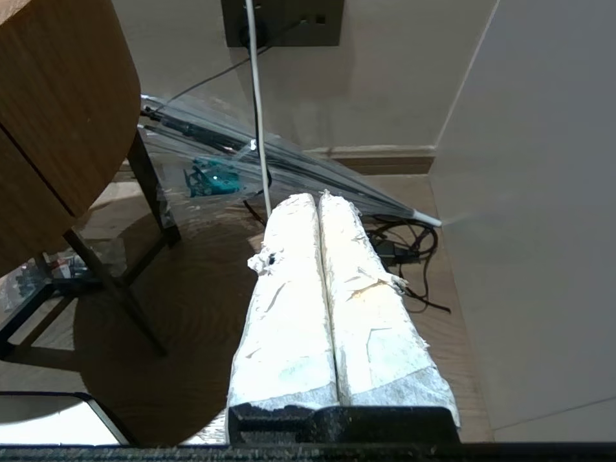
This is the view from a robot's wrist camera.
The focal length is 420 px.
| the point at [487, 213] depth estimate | 66.0 cm. |
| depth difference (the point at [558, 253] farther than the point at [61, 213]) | 18.0 cm. |
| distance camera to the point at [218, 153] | 74.6 cm. |
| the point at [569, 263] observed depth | 48.0 cm. |
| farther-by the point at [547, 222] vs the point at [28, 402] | 9.8 cm. |
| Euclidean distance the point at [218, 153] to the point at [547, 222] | 52.1 cm. |
